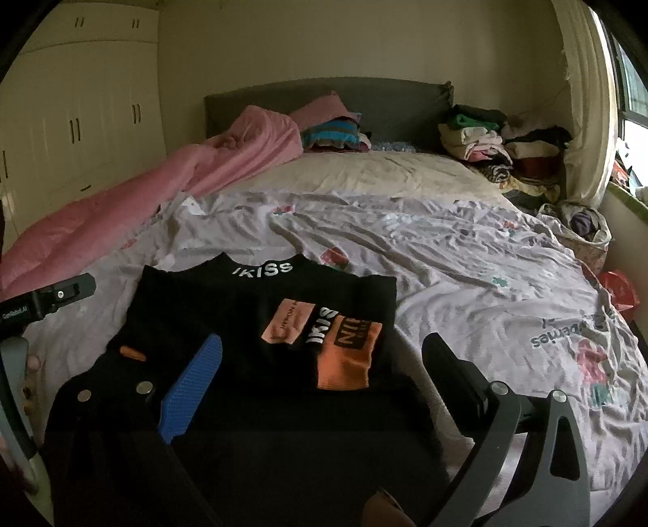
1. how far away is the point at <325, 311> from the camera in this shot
I'd say 0.277 m.
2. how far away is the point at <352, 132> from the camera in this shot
I'd say 1.486 m.
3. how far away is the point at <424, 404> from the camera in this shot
I'd say 0.185 m.
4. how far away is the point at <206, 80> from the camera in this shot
I'd say 1.739 m.
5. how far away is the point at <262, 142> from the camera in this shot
I'd say 1.098 m.
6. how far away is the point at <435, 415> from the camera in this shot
I'd say 0.172 m.
